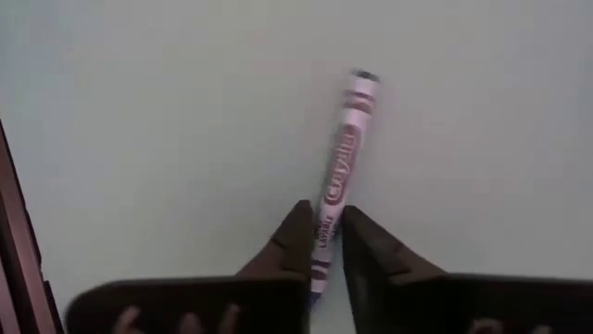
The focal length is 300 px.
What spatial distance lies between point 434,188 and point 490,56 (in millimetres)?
49

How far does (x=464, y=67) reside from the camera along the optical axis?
99 millimetres

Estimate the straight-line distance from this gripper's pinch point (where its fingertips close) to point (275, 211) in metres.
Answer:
0.023

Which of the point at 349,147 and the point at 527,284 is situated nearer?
the point at 527,284

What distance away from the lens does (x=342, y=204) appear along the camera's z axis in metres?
0.095

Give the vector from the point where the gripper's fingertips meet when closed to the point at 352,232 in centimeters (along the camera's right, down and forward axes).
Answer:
(0.5, 0.0, -2.4)

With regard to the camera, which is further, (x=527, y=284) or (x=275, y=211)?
(x=275, y=211)

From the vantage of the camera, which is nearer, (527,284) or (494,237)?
(527,284)

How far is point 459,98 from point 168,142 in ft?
0.317

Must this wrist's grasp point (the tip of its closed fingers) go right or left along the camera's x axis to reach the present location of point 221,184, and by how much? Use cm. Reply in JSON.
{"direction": "left", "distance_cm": 3.5}

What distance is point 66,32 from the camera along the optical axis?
3.95 inches

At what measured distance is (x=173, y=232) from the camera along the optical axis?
0.315 ft

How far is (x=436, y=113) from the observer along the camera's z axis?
0.322 ft

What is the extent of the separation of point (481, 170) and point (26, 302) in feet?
0.503

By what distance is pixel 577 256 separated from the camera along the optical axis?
9.5 centimetres

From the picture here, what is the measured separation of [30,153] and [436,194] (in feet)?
0.434

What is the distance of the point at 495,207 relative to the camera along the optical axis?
3.79 inches

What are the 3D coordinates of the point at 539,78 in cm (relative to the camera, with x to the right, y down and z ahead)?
(8.0, -3.0, 9.9)

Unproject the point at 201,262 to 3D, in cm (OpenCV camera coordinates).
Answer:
(-3.1, 3.0, 9.6)

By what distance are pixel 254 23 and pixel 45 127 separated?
77mm

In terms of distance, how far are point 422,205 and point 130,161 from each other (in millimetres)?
95

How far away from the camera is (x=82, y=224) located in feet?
0.316

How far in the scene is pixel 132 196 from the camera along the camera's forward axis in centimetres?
9.7

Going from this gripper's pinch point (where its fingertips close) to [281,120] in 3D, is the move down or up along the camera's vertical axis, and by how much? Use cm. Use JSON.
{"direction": "up", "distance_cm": 3.4}

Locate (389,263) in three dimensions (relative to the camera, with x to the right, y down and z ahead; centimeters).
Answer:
(2.0, 2.1, 6.6)
